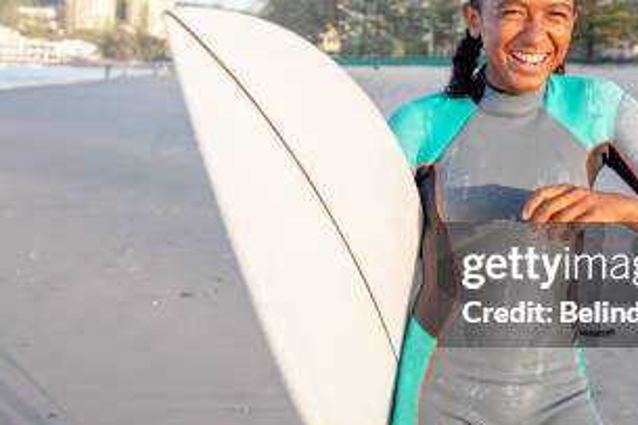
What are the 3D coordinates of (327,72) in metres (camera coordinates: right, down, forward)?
(0.02, -0.29, 1.51)

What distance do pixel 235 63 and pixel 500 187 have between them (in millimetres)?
541

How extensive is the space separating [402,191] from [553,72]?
403 millimetres

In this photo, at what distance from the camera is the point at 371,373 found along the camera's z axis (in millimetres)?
1473

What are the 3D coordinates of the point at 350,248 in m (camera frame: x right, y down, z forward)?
(0.06, 0.06, 1.40)

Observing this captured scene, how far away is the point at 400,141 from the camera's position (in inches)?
57.1

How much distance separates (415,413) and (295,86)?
0.65m

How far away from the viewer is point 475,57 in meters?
1.49

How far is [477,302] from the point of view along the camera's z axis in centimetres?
140

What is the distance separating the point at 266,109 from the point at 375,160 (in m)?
0.22

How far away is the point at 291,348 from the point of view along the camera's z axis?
54.4 inches

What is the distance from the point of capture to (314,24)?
6793 cm

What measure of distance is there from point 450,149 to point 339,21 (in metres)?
67.9

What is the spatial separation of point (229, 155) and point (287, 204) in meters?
0.14

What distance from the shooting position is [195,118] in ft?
4.38

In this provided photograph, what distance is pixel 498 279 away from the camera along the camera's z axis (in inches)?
55.1

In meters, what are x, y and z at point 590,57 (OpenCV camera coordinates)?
(14.84, -8.45, 40.41)

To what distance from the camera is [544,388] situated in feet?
4.57
